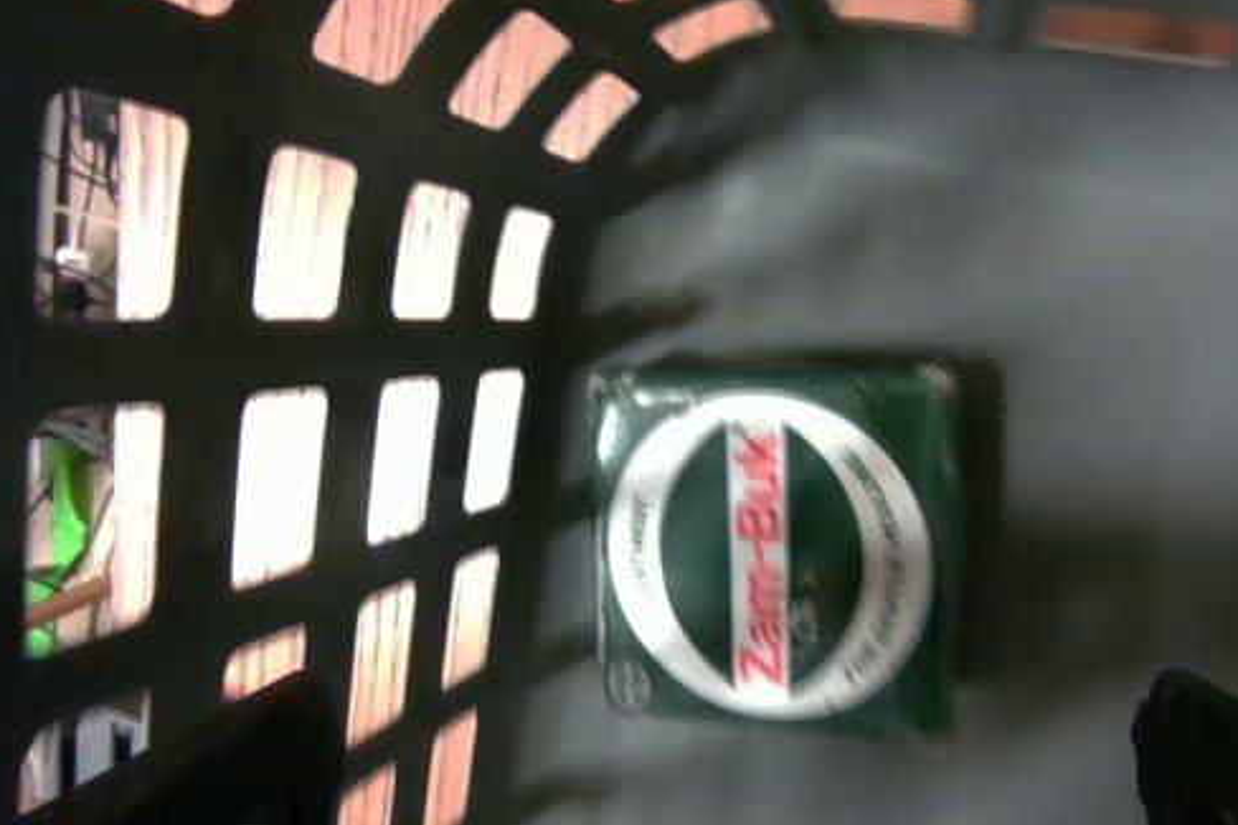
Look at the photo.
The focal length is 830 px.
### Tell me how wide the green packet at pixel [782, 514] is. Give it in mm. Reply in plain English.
The span of the green packet at pixel [782, 514] from edge to edge is 62mm.

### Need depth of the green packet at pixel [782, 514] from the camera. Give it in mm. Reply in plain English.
From the lens, the green packet at pixel [782, 514] is about 137mm away.

